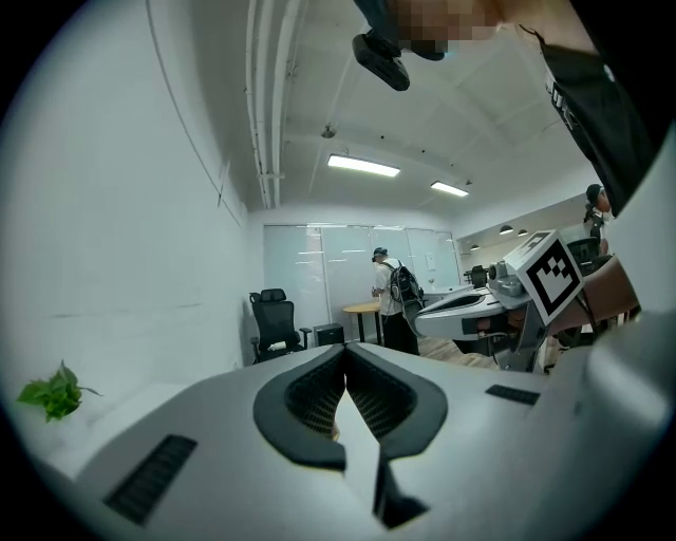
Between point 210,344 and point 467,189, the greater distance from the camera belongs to point 467,189.
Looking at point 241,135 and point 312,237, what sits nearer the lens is point 241,135.
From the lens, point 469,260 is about 5.00 metres away.
